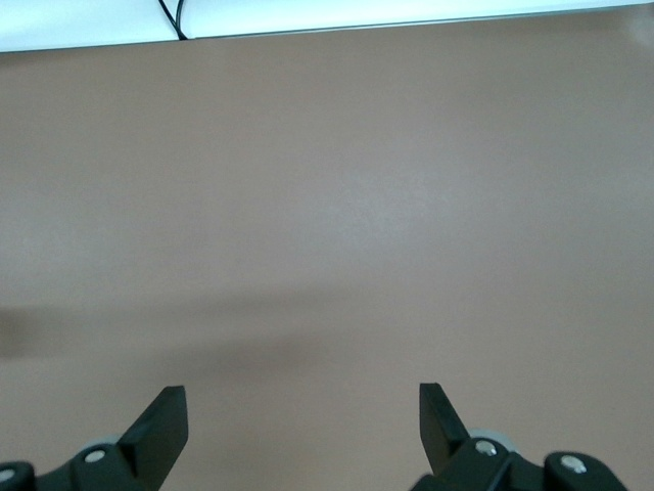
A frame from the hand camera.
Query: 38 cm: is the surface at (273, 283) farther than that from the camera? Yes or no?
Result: Yes
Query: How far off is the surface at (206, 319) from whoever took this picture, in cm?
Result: 60.4
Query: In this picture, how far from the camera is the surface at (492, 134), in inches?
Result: 23.9
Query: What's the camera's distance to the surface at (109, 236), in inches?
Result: 23.7
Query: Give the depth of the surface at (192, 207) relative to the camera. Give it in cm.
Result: 60.4
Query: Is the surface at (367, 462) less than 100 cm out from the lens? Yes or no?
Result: Yes
